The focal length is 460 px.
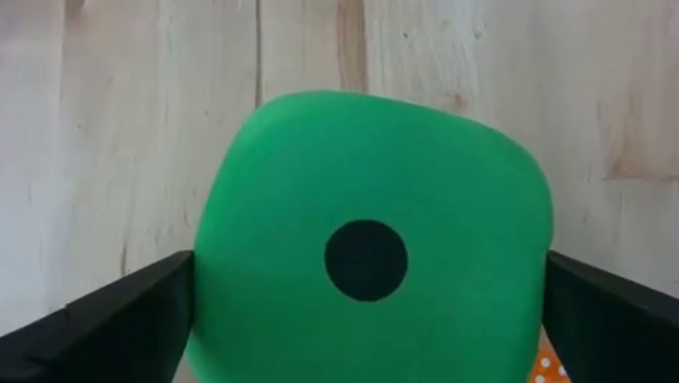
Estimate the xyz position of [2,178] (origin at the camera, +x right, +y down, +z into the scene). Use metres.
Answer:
(-0.140, -0.005, 0.185)

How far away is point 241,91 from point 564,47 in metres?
0.13

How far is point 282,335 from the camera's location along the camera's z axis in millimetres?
96

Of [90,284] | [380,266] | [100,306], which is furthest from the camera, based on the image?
[90,284]

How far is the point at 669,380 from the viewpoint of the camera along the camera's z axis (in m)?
0.07

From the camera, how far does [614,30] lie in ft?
0.60

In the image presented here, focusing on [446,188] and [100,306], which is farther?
[446,188]

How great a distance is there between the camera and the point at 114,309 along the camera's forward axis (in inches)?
2.86

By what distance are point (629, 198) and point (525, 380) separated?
11.0 cm

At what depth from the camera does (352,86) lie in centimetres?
18.4

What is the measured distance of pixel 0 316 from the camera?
0.18 metres

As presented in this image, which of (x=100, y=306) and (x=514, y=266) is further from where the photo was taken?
(x=514, y=266)

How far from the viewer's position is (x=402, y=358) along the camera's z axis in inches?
3.72

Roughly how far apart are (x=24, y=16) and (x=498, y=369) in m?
0.23

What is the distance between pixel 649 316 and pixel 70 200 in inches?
7.57

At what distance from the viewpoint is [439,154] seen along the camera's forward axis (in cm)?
9.8

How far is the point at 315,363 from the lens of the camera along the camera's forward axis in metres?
0.10

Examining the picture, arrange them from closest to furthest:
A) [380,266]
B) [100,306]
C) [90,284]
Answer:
[100,306], [380,266], [90,284]

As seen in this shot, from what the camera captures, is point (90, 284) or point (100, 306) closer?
point (100, 306)

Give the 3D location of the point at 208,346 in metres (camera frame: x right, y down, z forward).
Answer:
(-0.028, 0.033, 0.097)

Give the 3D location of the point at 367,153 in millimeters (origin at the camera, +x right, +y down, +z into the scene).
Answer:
(6, -8, 98)

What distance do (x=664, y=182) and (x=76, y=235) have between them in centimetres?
22.7
